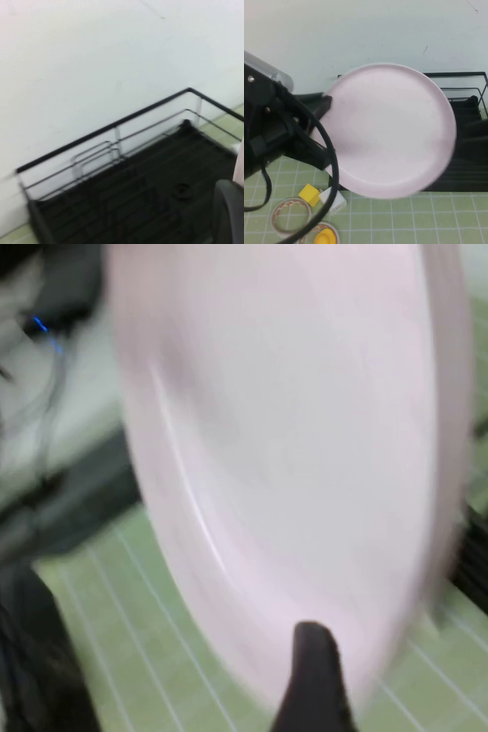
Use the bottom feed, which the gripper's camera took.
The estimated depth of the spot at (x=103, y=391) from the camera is 739 mm.
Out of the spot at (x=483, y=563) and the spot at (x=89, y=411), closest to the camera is the spot at (x=483, y=563).
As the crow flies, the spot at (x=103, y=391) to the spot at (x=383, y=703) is 473 mm.
